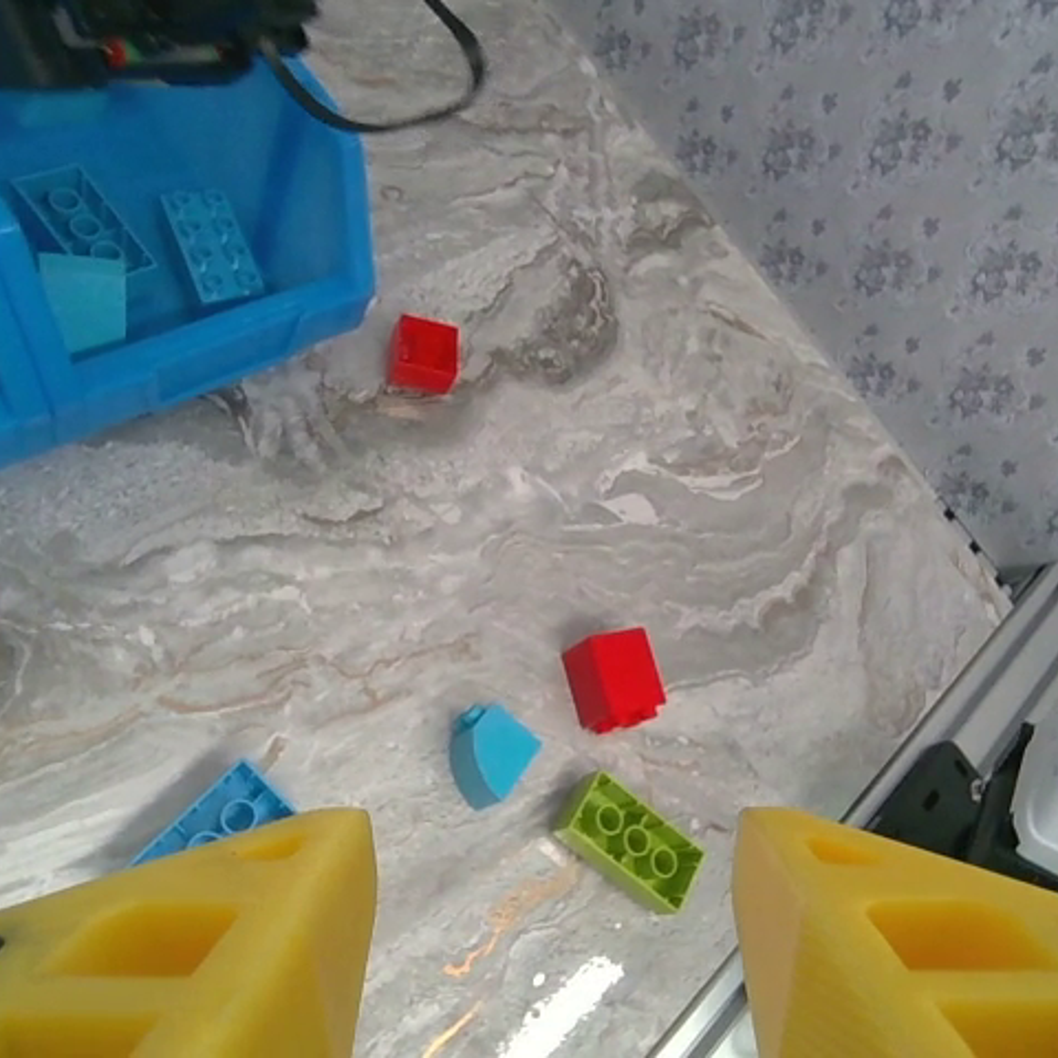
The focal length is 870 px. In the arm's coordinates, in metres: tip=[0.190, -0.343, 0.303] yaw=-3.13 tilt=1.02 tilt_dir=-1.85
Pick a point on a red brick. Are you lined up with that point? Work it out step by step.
Red brick: pixel (611, 677)
Where the gripper would land if lowered straight down: (230, 959)
Gap right in the image ≈ 0.146 m
Gap up in the image ≈ 0.120 m
Image right, in the arm's axes = (cos(yaw), sin(yaw)) = (cos(-3.13), sin(-3.13)) = (-1.000, -0.012)
Image up, in the arm's axes = (-sin(yaw), cos(yaw)) = (0.012, -1.000)
Move = gap right · image right + gap up · image up = 0.146 · (-1.000, -0.012) + 0.120 · (0.012, -1.000) = (-0.145, -0.122) m
Goal = tip + move = (0.190, -0.343) + (-0.145, -0.122) = (0.045, -0.465) m
Distance to move = √((-0.145)² + (-0.122)²) = 0.189 m
Lined up (within 0.02 m)? 0.189 ≥ 0.02, so no
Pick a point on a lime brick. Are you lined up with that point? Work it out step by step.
Lime brick: pixel (631, 838)
Where the gripper would land if lowered straight down: (230, 959)
Gap right in the image ≈ 0.166 m
Gap up in the image ≈ 0.053 m
Image right, in the arm's axes = (cos(yaw), sin(yaw)) = (cos(-3.13), sin(-3.13)) = (-1.000, -0.012)
Image up, in the arm's axes = (-sin(yaw), cos(yaw)) = (0.012, -1.000)
Move = gap right · image right + gap up · image up = 0.166 · (-1.000, -0.012) + 0.053 · (0.012, -1.000) = (-0.165, -0.055) m
Goal = tip + move = (0.190, -0.343) + (-0.165, -0.055) = (0.025, -0.398) m
Distance to move = √((-0.165)² + (-0.055)²) = 0.174 m
Lined up (within 0.02 m)? 0.174 ≥ 0.02, so no
